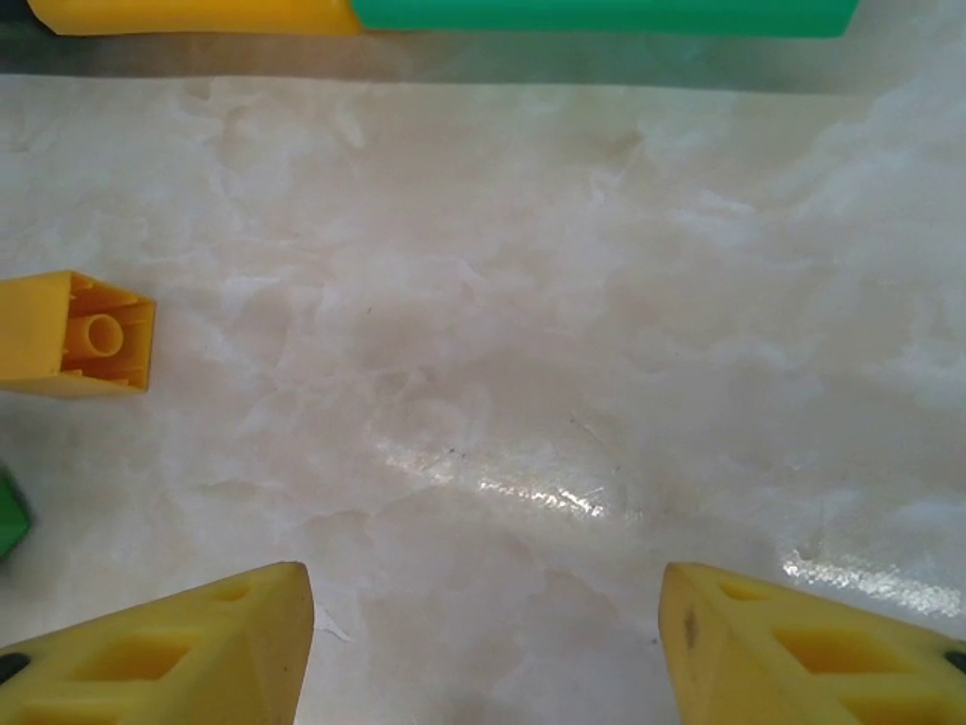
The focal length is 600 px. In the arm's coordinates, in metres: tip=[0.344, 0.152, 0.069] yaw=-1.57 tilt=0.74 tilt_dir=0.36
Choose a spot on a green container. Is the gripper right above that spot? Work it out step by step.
Green container: at (15, 521)
Where the gripper would land: (556, 563)
Offset right in the image ≈ -0.178 m
Offset up in the image ≈ 0.010 m
Image right, in the arm's axes = (cos(yaw), sin(yaw)) = (cos(-1.57), sin(-1.57)) = (0.001, -1.000)
Image up, in the arm's axes = (-sin(yaw), cos(yaw)) = (1.000, 0.001)
Move = offset right · image right + offset up · image up = -0.178 · (0.001, -1.000) + 0.010 · (1.000, 0.001) = (0.010, 0.178) m
Target = tip + move = (0.344, 0.152) + (0.010, 0.178) = (0.354, 0.330) m
Distance to move = √(0.010² + 0.178²) = 0.178 m
Lined up (within 0.02 m)? 0.178 ≥ 0.02, so no
